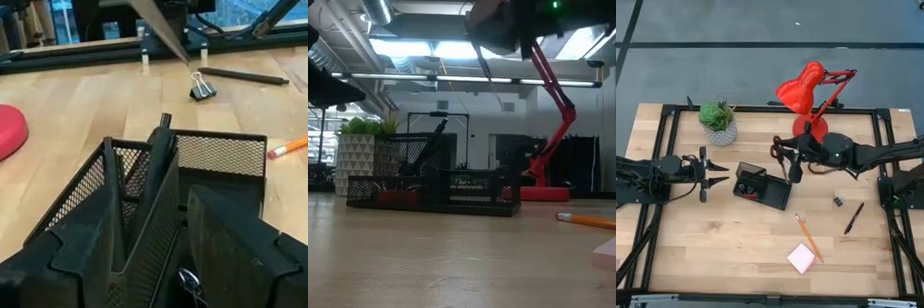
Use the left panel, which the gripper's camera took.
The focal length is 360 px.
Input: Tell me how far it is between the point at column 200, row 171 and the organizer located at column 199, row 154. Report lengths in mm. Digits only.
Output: 18
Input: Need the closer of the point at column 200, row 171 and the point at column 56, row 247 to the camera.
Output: point at column 56, row 247
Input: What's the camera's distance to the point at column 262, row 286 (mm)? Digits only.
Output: 65
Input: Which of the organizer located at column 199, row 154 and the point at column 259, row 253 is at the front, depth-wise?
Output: point at column 259, row 253
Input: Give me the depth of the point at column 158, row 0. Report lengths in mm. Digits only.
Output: 619
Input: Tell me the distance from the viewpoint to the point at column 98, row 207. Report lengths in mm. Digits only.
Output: 87
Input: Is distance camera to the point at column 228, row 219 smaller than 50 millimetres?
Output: no
